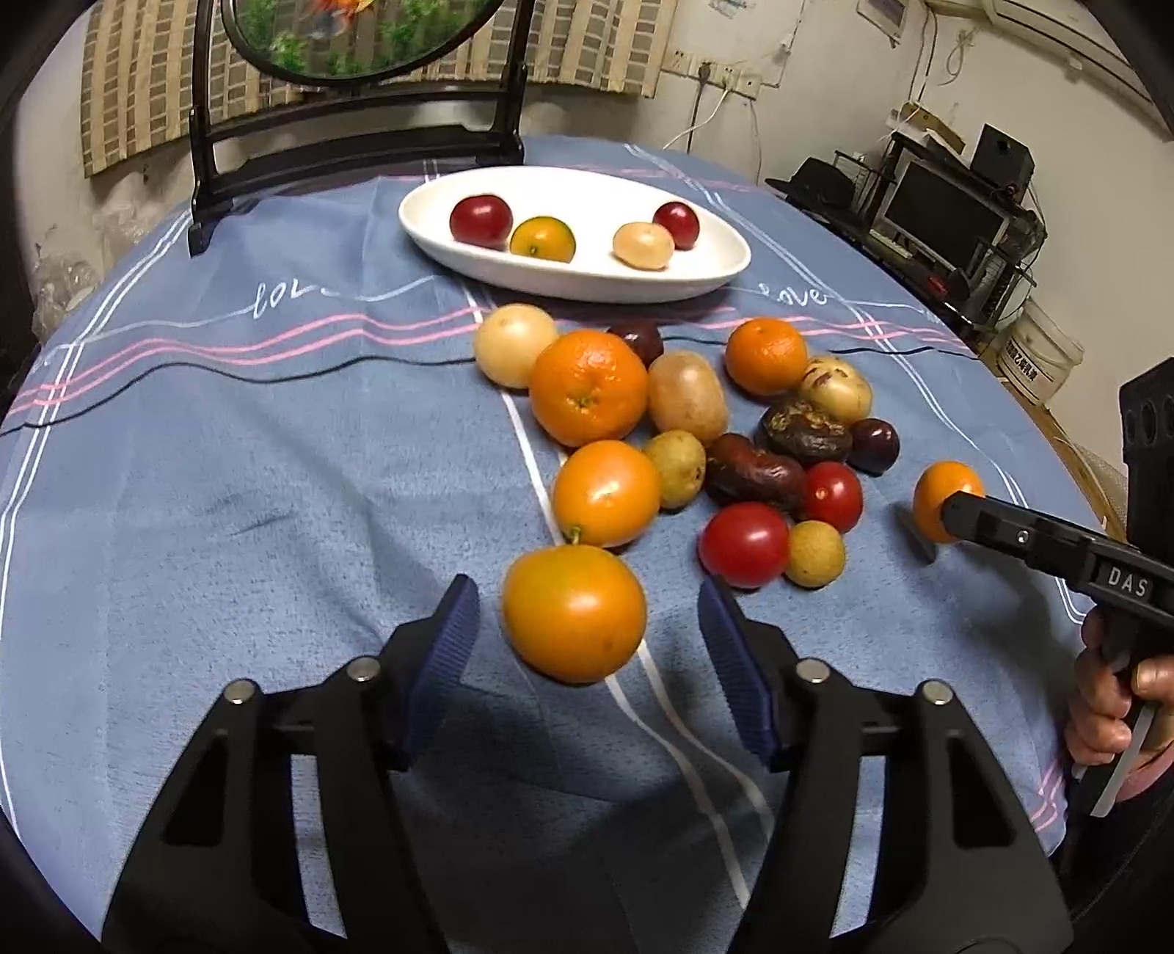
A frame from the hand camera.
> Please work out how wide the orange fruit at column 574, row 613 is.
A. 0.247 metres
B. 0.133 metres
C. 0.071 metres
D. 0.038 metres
D
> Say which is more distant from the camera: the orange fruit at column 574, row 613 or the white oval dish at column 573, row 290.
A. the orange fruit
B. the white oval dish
B
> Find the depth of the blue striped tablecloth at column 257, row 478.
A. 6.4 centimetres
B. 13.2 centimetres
B
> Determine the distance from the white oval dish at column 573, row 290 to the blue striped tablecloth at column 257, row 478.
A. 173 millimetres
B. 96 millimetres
A
